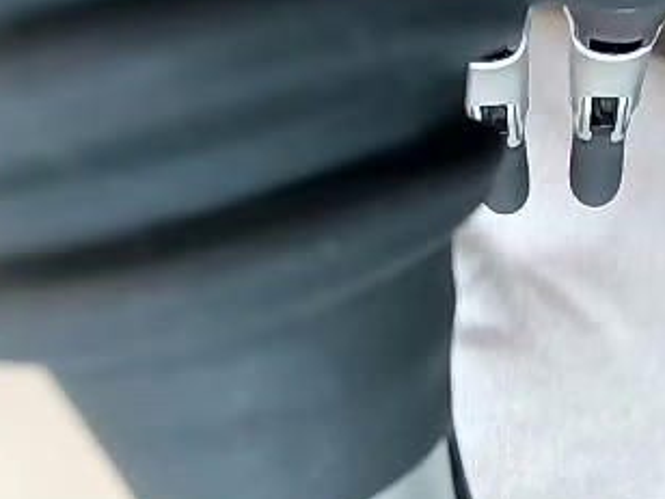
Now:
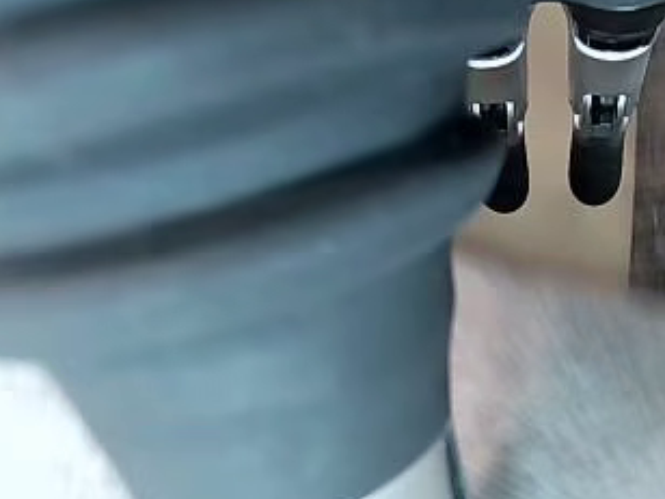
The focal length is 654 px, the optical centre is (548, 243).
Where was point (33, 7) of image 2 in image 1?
on the gripper
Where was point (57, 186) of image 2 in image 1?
on the gripper
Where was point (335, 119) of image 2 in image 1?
on the gripper
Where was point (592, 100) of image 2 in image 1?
on the gripper
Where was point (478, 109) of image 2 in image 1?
on the gripper
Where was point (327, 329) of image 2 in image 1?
on the gripper
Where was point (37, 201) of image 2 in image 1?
on the gripper
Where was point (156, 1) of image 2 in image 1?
on the gripper
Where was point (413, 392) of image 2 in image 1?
on the gripper
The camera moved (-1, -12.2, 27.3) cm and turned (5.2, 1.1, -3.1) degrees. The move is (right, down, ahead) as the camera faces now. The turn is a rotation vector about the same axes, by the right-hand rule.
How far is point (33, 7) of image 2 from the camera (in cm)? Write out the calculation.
Match in image 1: it moves with the camera, so can't triangulate
Estimated depth ~ 4.2 cm
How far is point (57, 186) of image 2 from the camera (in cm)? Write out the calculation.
Match in image 1: it moves with the camera, so can't triangulate
Estimated depth ~ 4.7 cm
